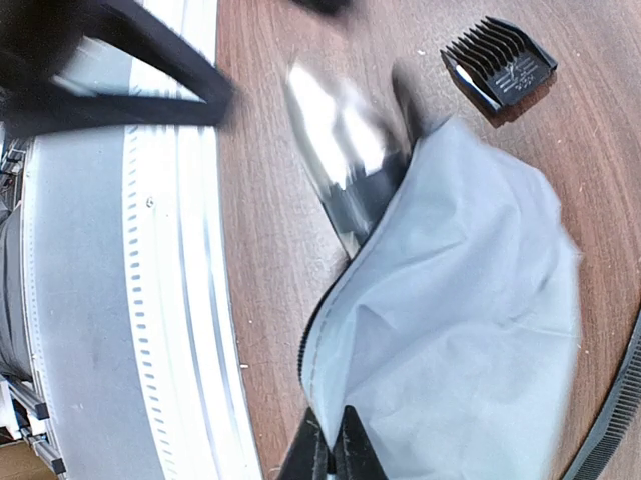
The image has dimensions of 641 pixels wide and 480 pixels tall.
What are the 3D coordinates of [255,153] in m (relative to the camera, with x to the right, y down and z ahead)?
(-0.047, -0.057, 0.221)

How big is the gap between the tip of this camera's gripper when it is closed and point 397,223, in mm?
99

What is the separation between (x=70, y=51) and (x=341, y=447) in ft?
0.44

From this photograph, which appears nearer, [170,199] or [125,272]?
[170,199]

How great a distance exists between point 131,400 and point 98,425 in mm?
121

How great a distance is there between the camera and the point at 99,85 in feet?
1.13

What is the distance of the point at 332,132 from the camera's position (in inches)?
7.62

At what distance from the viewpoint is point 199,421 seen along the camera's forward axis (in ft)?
0.77

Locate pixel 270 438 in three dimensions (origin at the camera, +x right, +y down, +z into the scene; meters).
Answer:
(-0.038, 0.139, 0.205)

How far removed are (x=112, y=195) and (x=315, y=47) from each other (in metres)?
0.25

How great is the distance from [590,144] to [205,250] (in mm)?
252

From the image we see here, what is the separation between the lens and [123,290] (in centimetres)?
28.1

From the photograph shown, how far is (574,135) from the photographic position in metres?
0.14

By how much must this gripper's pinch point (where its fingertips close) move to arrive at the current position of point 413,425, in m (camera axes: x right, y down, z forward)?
(0.045, 0.046, 0.066)

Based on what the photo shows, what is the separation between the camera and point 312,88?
203 millimetres

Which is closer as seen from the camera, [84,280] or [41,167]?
[84,280]

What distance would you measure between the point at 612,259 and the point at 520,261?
5.1 cm

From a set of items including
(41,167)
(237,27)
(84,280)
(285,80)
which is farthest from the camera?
(41,167)

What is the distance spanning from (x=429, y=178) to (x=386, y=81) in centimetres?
6.8

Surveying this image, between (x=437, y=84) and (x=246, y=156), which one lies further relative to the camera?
(x=246, y=156)

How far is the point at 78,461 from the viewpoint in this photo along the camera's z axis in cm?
36.0

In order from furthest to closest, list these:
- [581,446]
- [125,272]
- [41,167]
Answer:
1. [41,167]
2. [125,272]
3. [581,446]

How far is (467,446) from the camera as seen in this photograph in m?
0.15

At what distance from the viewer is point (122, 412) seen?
28.5cm

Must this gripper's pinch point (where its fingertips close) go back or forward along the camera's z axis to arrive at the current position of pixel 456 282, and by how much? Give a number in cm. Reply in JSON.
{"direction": "forward", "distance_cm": 6.1}

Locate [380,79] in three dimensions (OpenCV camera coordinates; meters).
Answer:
(0.032, -0.094, 0.185)

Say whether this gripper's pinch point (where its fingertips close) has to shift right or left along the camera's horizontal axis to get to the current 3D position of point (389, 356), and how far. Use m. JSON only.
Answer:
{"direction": "right", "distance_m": 0.030}
